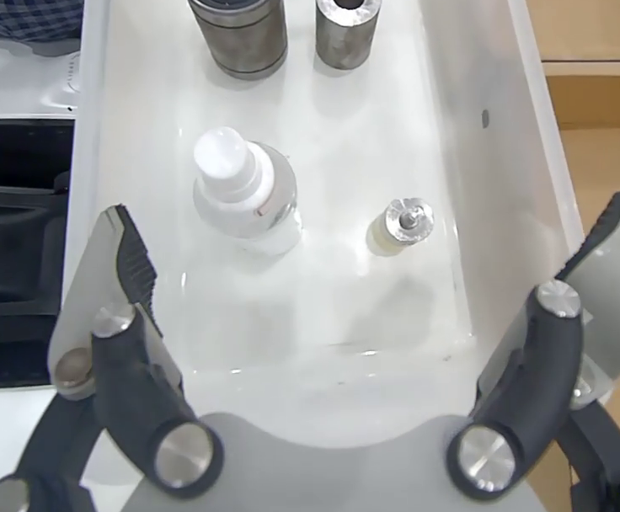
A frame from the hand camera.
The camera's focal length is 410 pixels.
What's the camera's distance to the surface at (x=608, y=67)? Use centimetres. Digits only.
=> 18.2
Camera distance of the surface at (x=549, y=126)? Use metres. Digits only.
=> 0.152
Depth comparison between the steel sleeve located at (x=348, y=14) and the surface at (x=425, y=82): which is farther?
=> surface at (x=425, y=82)
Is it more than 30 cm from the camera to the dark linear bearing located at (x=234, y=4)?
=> no
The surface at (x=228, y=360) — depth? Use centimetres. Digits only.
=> 24.9
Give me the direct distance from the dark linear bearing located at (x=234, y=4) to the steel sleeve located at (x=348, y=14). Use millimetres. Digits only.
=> 63
